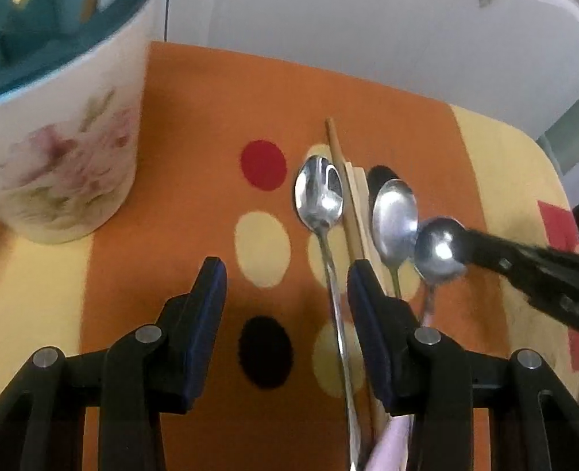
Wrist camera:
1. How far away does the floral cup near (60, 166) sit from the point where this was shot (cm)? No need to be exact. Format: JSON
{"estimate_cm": 10}
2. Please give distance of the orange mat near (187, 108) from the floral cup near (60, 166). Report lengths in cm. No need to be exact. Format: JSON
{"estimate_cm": 13}
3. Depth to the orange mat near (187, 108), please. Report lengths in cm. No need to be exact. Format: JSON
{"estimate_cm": 21}
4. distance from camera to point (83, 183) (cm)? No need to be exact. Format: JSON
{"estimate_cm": 12}
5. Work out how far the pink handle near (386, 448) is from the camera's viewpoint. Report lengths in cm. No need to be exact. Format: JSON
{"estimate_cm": 15}
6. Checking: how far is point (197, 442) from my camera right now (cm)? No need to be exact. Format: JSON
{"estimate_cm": 14}
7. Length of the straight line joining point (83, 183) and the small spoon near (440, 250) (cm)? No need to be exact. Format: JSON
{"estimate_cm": 19}
